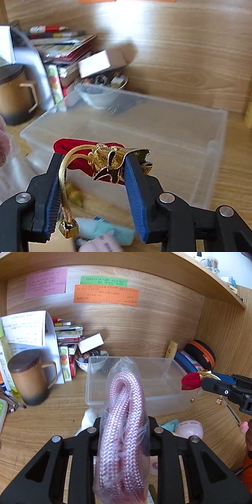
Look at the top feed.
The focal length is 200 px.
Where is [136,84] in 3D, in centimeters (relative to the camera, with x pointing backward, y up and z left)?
(-44.8, 9.2, -2.5)

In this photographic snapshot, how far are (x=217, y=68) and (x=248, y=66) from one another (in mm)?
66

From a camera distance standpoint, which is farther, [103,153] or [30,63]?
[30,63]

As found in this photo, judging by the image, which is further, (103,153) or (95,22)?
(95,22)

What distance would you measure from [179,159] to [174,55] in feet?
0.664

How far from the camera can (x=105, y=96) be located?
360 mm

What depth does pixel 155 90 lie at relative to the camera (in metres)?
0.439

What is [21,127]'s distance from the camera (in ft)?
1.276

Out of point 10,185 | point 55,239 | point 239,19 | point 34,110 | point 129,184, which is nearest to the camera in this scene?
point 129,184

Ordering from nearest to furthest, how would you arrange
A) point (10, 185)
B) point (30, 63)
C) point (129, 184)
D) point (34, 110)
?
point (129, 184) → point (10, 185) → point (30, 63) → point (34, 110)

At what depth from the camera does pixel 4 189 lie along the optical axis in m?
0.221

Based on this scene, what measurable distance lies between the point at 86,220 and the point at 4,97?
0.288 meters

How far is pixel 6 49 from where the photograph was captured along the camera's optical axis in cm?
30.0

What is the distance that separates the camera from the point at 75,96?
1.276 feet

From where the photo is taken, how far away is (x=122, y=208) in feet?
0.824

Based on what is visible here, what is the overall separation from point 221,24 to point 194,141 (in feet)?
0.699

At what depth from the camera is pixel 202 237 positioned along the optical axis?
72 mm

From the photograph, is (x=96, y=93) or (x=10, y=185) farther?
(x=96, y=93)

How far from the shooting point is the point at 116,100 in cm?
35.1

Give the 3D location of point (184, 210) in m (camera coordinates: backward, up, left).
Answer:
(-0.075, -0.034, -0.025)

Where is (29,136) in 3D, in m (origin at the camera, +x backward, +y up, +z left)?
(-0.259, -0.016, 0.134)

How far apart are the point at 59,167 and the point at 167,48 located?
0.344m

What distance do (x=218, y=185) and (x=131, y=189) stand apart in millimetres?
222
